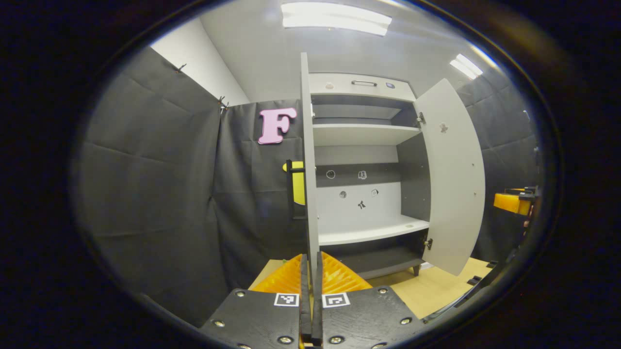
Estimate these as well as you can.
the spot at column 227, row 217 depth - 75 cm
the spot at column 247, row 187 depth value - 75 cm
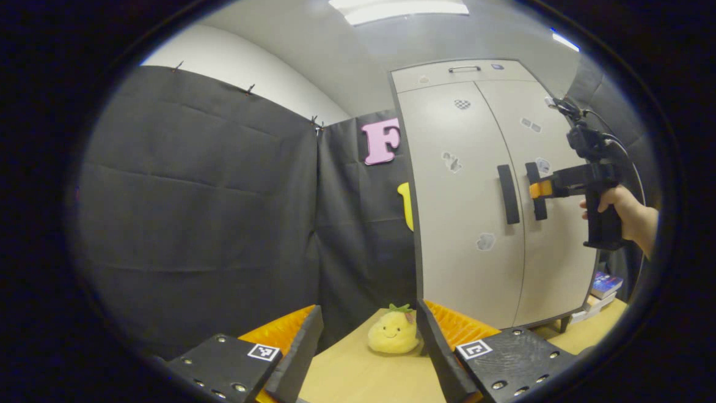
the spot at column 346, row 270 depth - 110 cm
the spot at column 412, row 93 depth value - 53 cm
